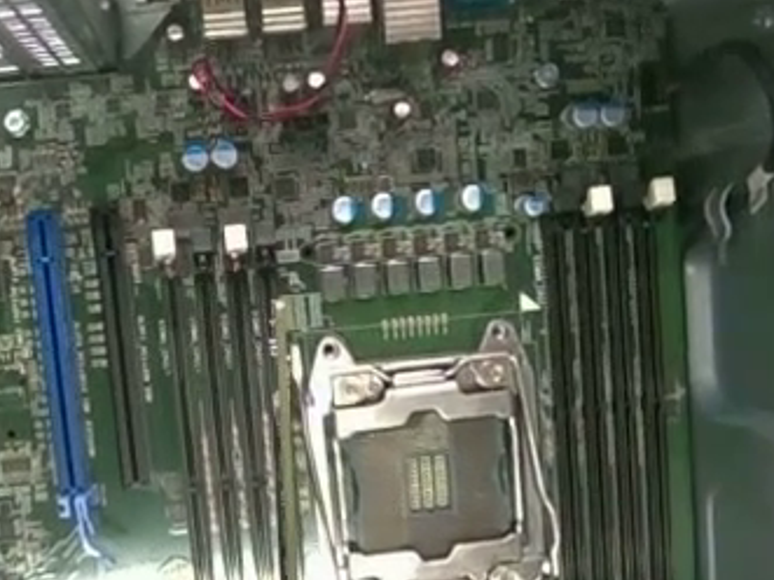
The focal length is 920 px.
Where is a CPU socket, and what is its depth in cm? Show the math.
Location: (431, 485)
Edge pixels: (315, 488), (536, 466)
Apparent size = sqrt((536 - 315)**2 + (488 - 466)**2) = 222 px
True size ~ 7.4 cm
Depth = focal length * true size / apparent size = 920 * 7.4 / 222 = 30.7 cm
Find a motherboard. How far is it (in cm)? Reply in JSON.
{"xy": [19, 321], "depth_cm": 29.7}
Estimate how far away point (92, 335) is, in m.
0.30
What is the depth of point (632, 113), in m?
0.30
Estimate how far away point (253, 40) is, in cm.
28.9
